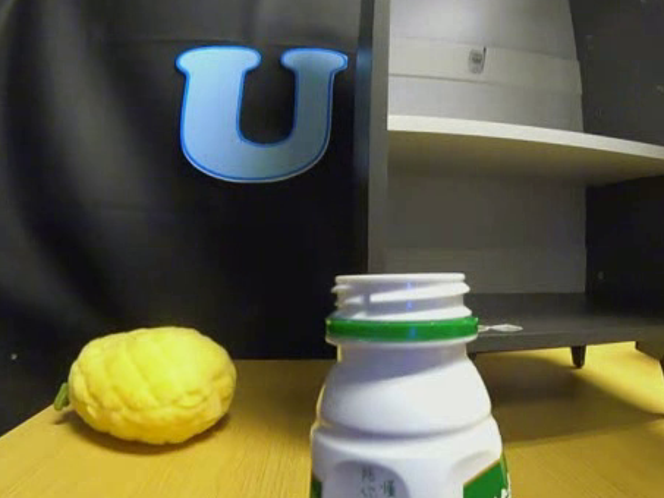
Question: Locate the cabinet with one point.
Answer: [494, 136]

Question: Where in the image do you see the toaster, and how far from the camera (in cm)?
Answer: I can't see the toaster here.

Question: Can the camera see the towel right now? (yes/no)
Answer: No

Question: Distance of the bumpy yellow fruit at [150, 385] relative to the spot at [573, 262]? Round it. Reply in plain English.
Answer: Roughly 59 centimeters.

